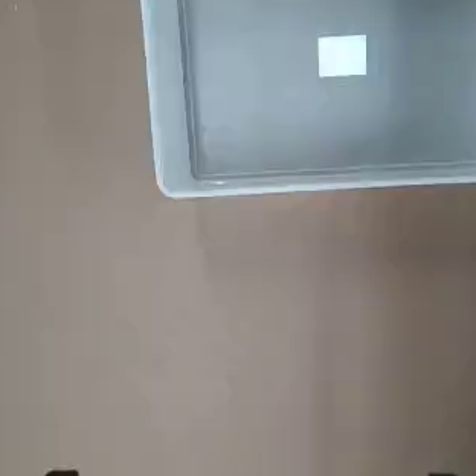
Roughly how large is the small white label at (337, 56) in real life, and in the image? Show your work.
Actual size ≈ 4.5 cm
Opposite edges: (319, 56), (366, 56)
Apparent size = 366 - 319 = 47 px
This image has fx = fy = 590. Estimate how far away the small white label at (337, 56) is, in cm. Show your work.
Distance = focal length · actual size / apparent size = 590 · 4.5 / 47 = 56.5 cm
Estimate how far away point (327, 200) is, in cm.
58.8
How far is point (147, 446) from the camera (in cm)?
63.5
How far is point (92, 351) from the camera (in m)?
0.618
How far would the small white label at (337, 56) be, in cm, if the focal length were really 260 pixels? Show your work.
Distance = focal length · actual size / apparent size = 260 · 4.5 / 47 = 24.9 cm
